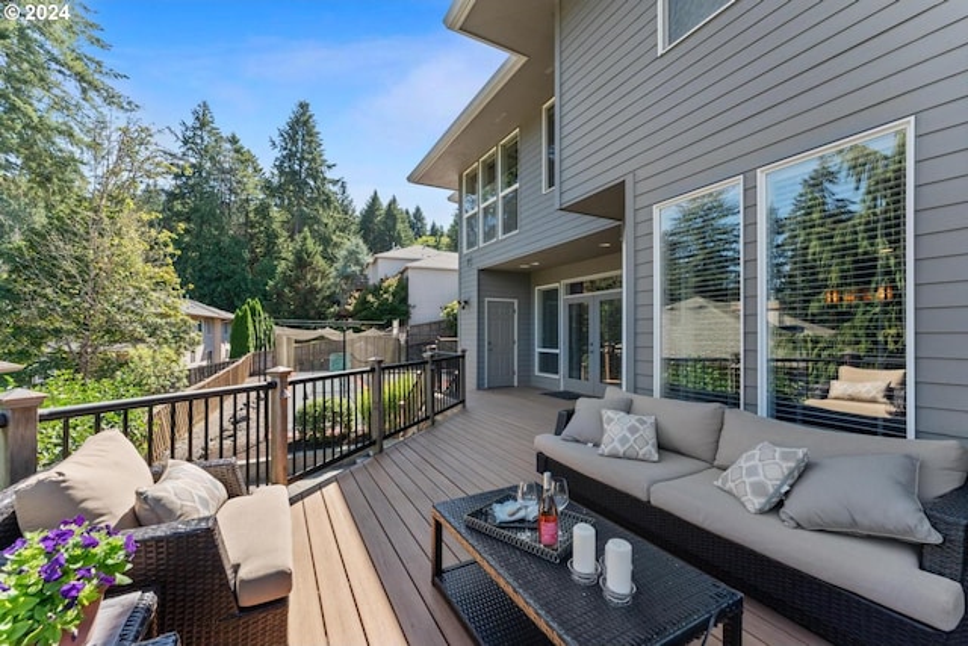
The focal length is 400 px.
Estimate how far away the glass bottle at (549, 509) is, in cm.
176.0
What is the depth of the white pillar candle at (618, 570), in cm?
145.4
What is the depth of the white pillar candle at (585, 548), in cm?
158.0
